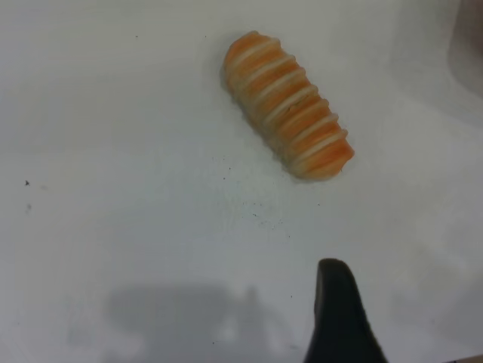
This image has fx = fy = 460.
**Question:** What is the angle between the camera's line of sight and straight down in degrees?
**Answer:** 15°

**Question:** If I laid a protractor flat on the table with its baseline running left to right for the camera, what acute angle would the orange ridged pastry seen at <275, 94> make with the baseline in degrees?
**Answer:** 55°

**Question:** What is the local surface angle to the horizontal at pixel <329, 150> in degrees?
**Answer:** 17°

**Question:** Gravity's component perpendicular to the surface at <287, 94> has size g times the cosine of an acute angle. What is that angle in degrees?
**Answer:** 11°

